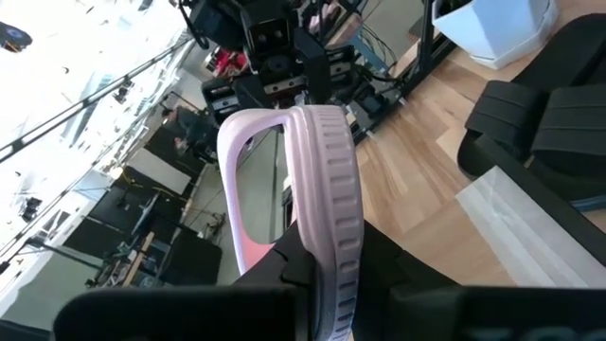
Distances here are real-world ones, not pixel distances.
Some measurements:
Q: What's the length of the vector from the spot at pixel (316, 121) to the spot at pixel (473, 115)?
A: approx. 17.3 inches
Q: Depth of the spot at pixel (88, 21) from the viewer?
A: approx. 160.4 inches
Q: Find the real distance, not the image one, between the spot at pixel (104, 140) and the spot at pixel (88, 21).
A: approx. 63.6 inches
